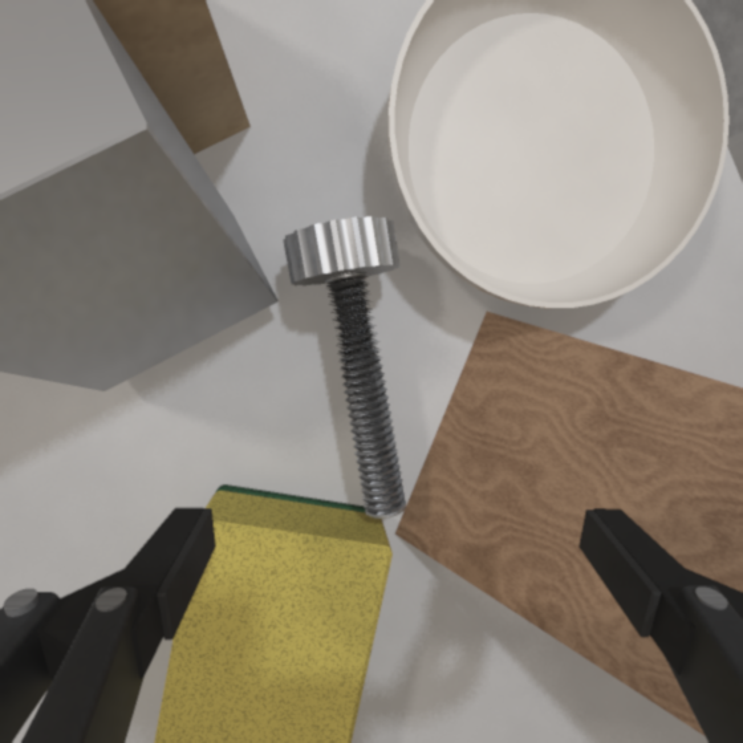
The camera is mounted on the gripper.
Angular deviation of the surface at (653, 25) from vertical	21°
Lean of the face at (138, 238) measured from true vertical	17°
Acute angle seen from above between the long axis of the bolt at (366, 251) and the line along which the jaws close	80°
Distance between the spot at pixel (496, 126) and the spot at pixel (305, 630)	194 mm
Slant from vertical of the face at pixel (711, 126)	5°
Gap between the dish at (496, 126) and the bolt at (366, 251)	6 mm
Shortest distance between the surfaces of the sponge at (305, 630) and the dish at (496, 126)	94 mm
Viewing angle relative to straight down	9°
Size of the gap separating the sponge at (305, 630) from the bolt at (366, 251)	4 mm
